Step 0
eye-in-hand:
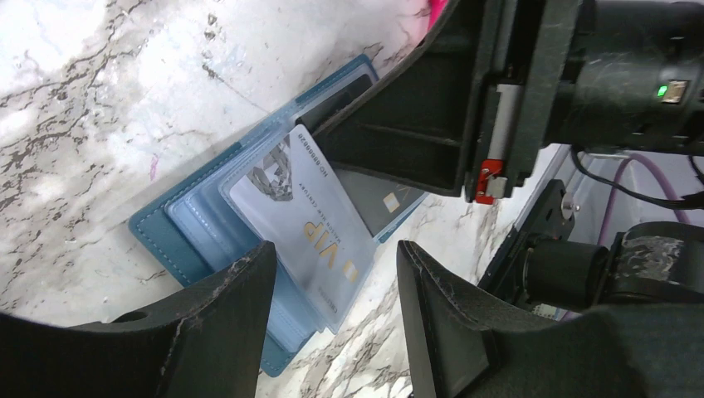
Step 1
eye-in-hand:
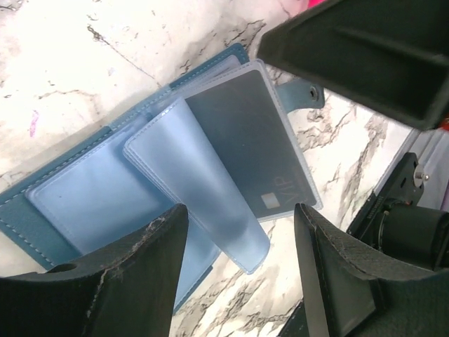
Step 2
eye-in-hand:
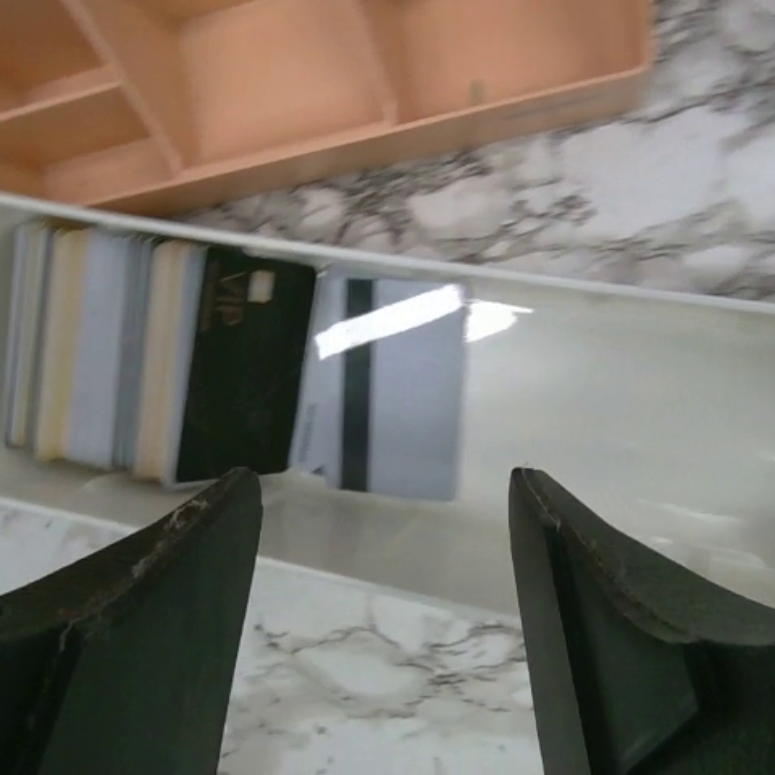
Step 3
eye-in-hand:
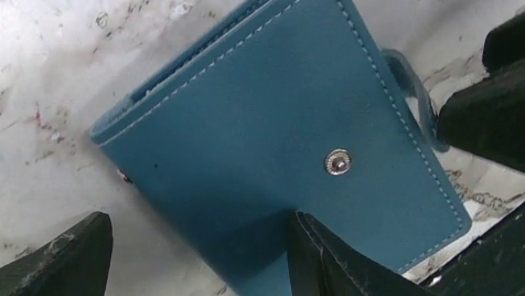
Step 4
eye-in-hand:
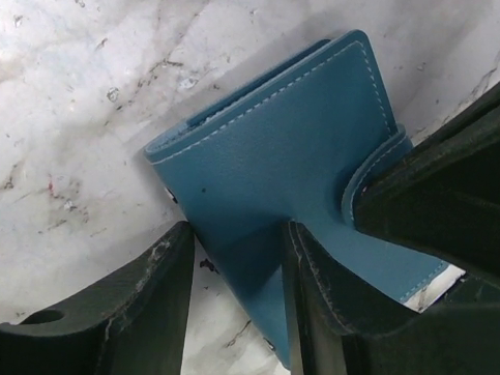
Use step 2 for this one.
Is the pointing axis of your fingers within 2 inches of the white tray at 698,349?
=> No
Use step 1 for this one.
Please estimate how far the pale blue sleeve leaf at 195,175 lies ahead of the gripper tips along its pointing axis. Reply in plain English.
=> Counting only the direction the gripper points, the pale blue sleeve leaf at 195,175 is ahead of the jaw tips by 0.6 inches.
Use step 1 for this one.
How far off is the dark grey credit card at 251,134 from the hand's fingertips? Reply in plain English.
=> Distance from the fingertips to the dark grey credit card at 251,134: 1.5 inches.
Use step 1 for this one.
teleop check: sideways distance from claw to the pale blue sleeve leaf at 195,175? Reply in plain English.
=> Relative to the jaws, the side-to-side position of the pale blue sleeve leaf at 195,175 is 0.9 inches left.
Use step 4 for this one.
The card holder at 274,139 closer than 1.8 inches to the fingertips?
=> Yes
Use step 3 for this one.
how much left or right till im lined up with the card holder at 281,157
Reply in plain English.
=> The horizontal offset in the image from the tool tip to the card holder at 281,157 is 1.0 inches right.
